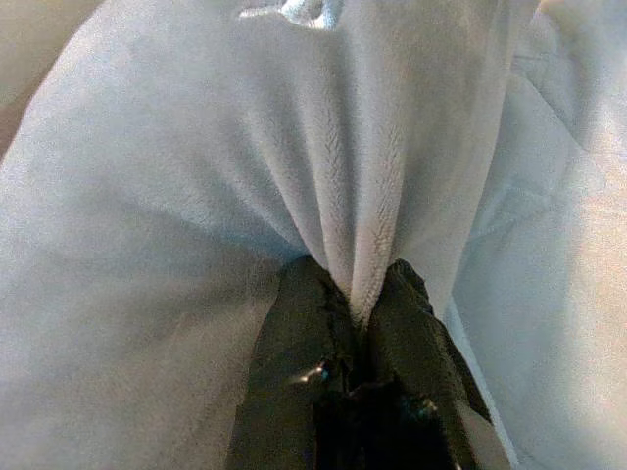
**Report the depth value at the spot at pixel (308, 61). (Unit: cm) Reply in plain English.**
The spot at pixel (308, 61) sits 8.3 cm from the camera.

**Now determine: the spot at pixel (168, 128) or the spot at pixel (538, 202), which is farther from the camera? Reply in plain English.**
Between the spot at pixel (168, 128) and the spot at pixel (538, 202), the more distant from the lens is the spot at pixel (538, 202).

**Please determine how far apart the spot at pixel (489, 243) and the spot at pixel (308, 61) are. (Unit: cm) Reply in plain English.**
A straight line from the spot at pixel (489, 243) to the spot at pixel (308, 61) would be 13.9 cm long.

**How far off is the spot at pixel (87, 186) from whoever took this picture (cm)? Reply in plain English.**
The distance from the camera to the spot at pixel (87, 186) comes out to 9.5 cm.

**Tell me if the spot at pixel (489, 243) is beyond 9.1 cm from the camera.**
yep

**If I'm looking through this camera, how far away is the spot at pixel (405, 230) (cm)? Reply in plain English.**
Along the camera's viewing axis, the spot at pixel (405, 230) is 8.5 cm out.

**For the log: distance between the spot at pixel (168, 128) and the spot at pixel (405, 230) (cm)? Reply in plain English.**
The spot at pixel (405, 230) lies at a distance from the spot at pixel (168, 128) of about 5.9 cm.

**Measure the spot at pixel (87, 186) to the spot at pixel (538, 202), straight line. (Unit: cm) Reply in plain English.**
Measured in 3D, the distance from the spot at pixel (87, 186) to the spot at pixel (538, 202) is 17.8 cm.

